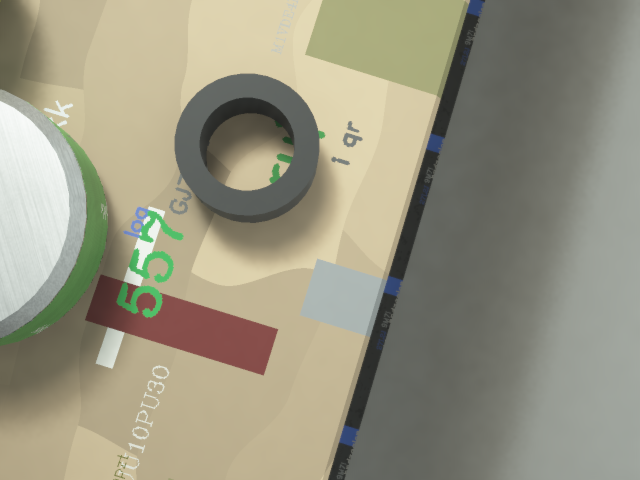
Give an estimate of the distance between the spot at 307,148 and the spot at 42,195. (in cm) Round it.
9cm.
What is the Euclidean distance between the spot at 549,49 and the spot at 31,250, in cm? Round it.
55cm.
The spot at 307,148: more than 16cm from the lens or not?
Yes.
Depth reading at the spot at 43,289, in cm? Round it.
22cm.
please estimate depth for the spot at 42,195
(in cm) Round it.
22cm.
